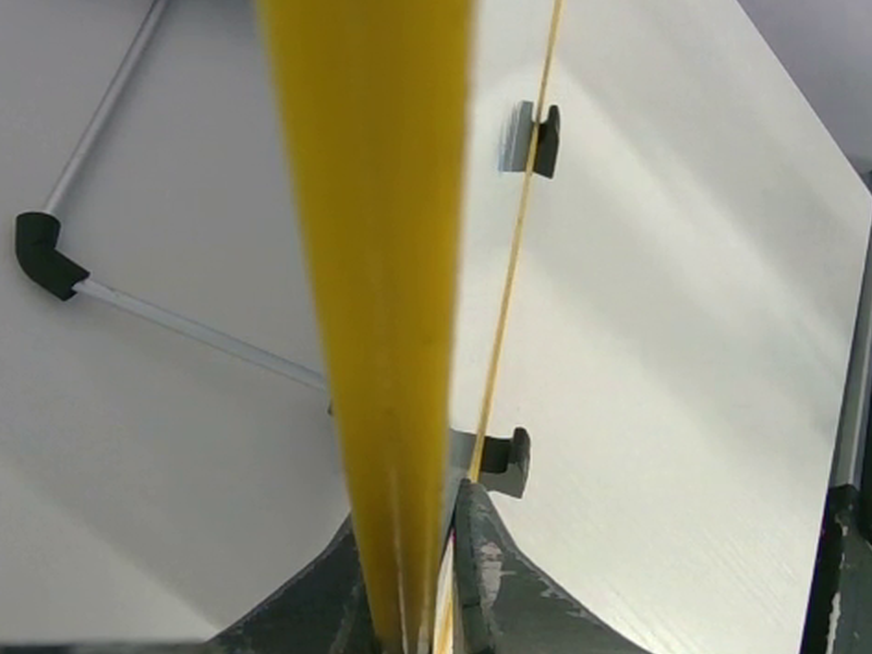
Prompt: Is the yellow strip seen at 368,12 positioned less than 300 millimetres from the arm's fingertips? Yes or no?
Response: Yes

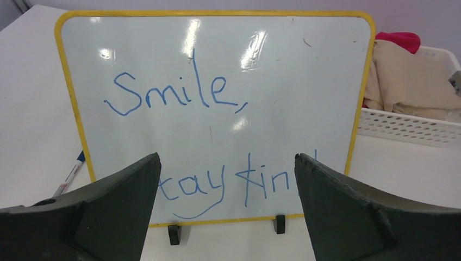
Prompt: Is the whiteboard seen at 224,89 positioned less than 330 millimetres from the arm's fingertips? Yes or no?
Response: Yes

